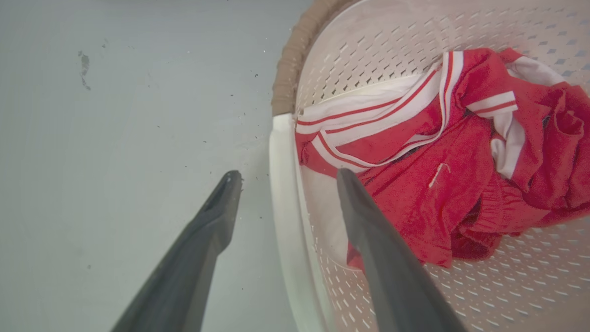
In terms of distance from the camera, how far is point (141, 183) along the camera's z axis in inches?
10.55

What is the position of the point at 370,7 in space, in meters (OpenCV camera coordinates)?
(0.047, -0.098, 0.147)

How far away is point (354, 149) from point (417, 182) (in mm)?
67

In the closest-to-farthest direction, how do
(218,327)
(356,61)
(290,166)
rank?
(290,166) → (356,61) → (218,327)

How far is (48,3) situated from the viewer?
0.257 meters

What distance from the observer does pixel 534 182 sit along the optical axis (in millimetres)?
212

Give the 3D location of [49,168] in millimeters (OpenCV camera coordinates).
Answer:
(-276, 4, 262)

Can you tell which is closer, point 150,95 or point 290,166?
point 290,166

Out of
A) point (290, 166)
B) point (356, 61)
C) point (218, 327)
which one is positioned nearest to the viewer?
point (290, 166)

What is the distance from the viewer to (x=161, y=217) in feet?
0.875

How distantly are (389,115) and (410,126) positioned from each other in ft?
0.078

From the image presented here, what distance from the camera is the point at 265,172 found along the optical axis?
0.271 m

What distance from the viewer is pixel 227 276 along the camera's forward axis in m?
0.271

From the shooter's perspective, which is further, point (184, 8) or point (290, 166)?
point (184, 8)

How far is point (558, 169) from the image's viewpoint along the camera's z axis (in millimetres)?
203

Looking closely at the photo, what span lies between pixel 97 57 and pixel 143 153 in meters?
0.120

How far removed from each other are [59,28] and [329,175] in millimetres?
346

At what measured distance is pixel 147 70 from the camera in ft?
0.872

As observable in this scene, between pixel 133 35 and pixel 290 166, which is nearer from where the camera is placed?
pixel 290 166

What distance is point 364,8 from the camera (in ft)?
0.478

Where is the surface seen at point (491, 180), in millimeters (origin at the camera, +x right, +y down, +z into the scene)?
(175, 13, 212)

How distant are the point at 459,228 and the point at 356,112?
14.9cm

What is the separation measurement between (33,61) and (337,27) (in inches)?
13.58
